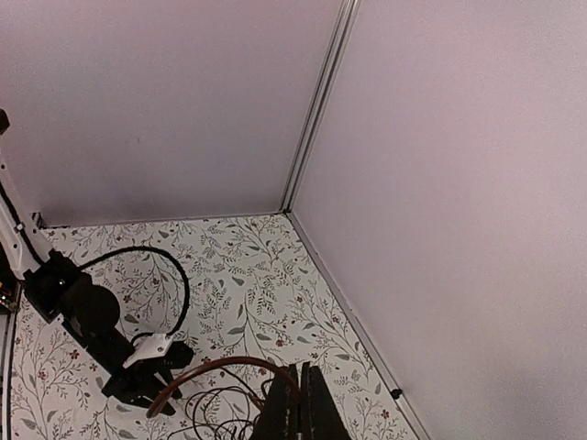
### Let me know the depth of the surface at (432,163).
0.496 meters, roughly.

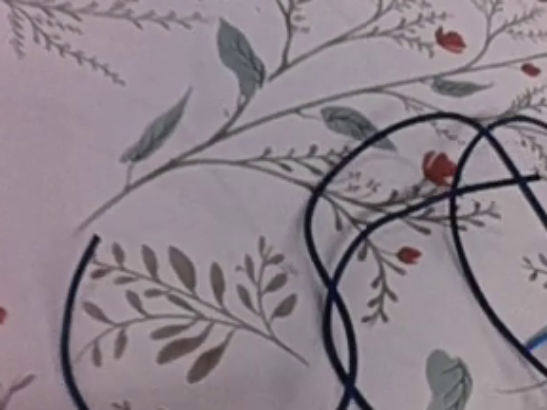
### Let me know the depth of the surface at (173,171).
0.164 meters, roughly.

